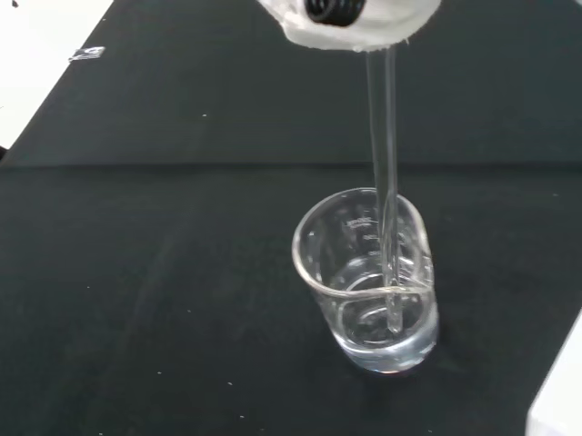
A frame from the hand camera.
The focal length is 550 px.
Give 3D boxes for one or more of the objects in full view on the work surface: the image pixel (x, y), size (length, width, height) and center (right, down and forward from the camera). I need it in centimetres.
clear glass beaker: [336, 247]; [6.9, 6.6, 9.8]; [4.6, 4.0, 31.9] cm

